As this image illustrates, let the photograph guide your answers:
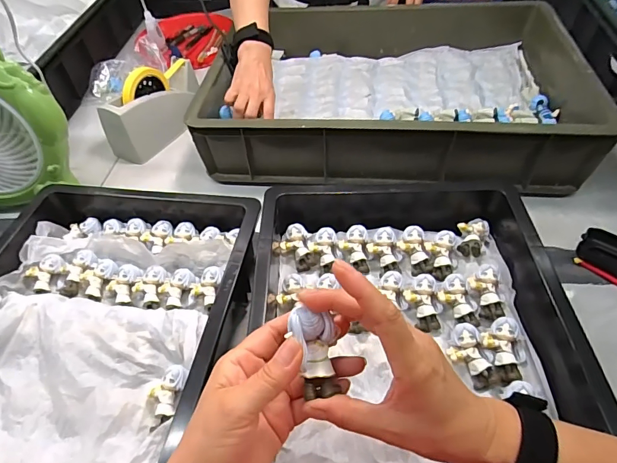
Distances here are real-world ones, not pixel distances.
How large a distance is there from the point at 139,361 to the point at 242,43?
0.482 metres

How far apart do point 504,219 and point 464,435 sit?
1.088 ft

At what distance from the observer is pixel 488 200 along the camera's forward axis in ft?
1.684

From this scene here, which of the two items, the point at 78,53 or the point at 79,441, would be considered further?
the point at 78,53

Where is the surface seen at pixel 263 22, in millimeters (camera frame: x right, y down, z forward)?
(-71, -328, 630)

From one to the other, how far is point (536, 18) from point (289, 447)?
78.3 centimetres

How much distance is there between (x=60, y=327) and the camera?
16.19 inches

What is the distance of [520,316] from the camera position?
1.451ft

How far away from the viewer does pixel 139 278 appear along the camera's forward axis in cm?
47.4

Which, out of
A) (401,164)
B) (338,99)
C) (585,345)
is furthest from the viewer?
(338,99)

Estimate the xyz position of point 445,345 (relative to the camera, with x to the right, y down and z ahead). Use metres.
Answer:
(0.144, 0.121, 0.429)

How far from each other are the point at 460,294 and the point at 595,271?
19.2cm

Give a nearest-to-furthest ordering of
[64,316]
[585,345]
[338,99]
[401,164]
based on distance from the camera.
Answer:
[585,345] < [64,316] < [401,164] < [338,99]

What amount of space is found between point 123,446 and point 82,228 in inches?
11.44

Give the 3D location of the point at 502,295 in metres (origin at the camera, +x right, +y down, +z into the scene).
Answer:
(0.223, 0.073, 0.468)

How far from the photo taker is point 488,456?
254mm

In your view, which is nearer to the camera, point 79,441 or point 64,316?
point 79,441

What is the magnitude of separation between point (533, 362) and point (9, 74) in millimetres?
681

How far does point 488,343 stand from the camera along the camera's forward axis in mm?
412

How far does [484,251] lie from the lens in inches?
20.27

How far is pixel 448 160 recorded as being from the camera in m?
0.568

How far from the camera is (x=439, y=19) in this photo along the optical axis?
0.773 m

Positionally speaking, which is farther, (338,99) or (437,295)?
(338,99)
